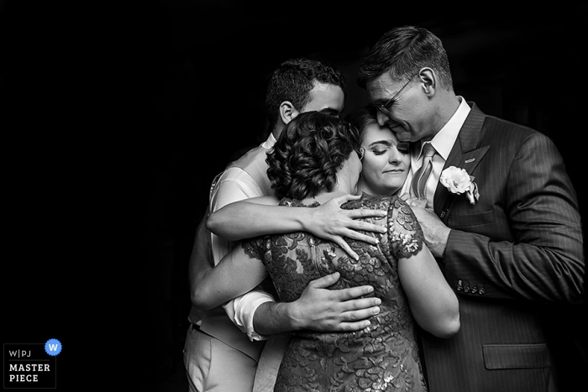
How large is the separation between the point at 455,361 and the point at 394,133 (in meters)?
1.03

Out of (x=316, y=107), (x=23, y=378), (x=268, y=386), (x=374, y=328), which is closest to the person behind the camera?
(x=374, y=328)

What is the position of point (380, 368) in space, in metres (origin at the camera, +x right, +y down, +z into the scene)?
(0.30, 0.59, 2.21)

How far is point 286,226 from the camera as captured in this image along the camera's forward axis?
224cm

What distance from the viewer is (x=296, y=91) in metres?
3.14

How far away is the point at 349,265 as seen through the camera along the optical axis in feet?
7.11

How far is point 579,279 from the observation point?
238cm

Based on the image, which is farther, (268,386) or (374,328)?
(268,386)

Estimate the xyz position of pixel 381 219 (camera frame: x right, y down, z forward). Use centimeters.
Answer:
(29, 8, 212)

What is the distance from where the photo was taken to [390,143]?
2.90 m

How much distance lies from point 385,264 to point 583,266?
0.81 meters

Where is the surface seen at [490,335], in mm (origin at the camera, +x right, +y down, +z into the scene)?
(751, 532, 2471)

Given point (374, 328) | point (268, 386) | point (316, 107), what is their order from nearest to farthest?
point (374, 328) → point (268, 386) → point (316, 107)

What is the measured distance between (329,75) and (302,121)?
2.71ft

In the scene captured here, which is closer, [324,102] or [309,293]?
[309,293]

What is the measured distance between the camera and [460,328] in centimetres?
248

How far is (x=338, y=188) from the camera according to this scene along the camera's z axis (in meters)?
2.38

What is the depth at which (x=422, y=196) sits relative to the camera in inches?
110

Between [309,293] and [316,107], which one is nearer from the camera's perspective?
[309,293]

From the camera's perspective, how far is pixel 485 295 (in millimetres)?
2414

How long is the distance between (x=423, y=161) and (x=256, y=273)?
0.94m

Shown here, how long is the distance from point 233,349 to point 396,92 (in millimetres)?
1390

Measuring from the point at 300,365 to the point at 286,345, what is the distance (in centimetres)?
35
